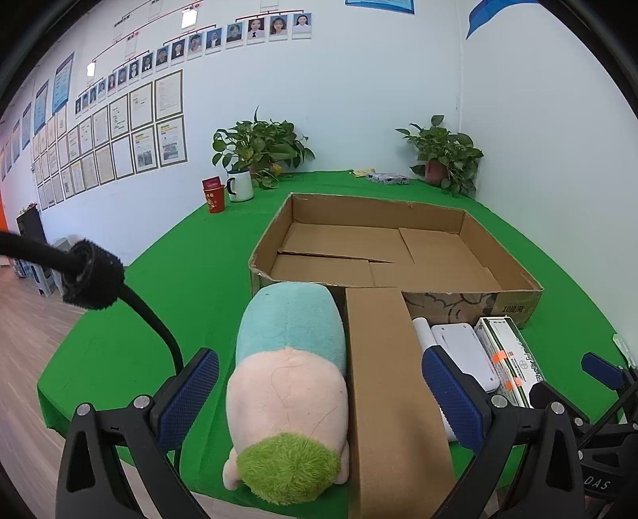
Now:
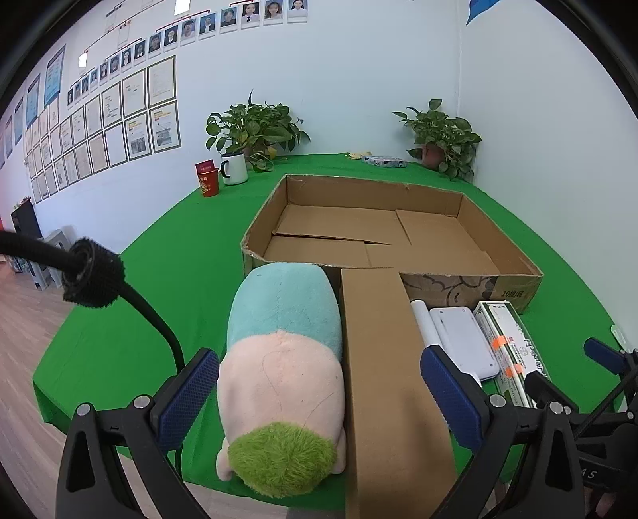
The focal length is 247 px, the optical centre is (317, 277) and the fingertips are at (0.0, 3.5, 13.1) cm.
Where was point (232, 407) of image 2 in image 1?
[241, 418]
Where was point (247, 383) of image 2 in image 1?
[257, 396]
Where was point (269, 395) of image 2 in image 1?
[277, 407]
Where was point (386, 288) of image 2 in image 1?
[389, 307]
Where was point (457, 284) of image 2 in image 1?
[458, 302]
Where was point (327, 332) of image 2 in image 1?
[333, 349]
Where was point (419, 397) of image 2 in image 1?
[421, 410]
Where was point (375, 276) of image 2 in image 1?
[379, 296]
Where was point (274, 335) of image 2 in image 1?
[282, 351]
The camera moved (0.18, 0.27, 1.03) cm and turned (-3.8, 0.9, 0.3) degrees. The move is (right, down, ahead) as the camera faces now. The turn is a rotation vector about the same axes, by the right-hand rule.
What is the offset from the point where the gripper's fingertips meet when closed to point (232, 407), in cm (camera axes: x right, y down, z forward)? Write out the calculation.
In image 1: (241, 418)
Lens distortion: too large to triangulate
Estimated depth ~ 13.3 cm
Right of the camera ~ -5.4 cm
Down from the camera ~ 8.1 cm
Offset = (right, down, depth) - fingertips = (-5.4, 8.1, 13.3) - (0.0, 3.5, 13.1) = (-5.4, 4.6, 0.2) cm
Between the fingers? no
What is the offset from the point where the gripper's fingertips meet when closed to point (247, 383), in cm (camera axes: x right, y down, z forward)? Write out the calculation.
In image 1: (257, 396)
Lens distortion: too large to triangulate
Estimated depth ~ 14.1 cm
Right of the camera ~ -4.4 cm
Down from the camera ~ 6.6 cm
Offset = (right, down, depth) - fingertips = (-4.4, 6.6, 14.1) - (0.0, 3.5, 13.1) = (-4.4, 3.1, 1.0) cm
Between the fingers? no
